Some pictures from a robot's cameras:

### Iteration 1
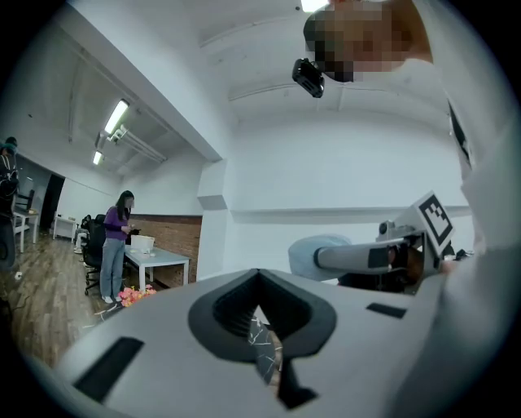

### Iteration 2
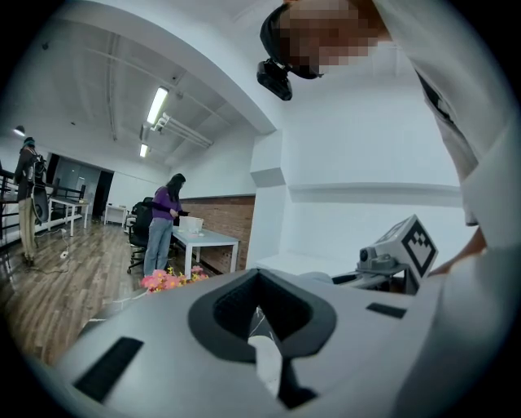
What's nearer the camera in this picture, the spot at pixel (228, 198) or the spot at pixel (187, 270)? The spot at pixel (187, 270) is closer.
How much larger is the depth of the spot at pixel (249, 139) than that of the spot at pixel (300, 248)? By about 65cm.
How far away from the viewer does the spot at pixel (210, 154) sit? The depth is 263cm.
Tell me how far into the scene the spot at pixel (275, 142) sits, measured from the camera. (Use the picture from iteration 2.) Around 128cm.
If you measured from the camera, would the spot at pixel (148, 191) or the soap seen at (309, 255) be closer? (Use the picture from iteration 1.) The closer one is the soap seen at (309, 255).
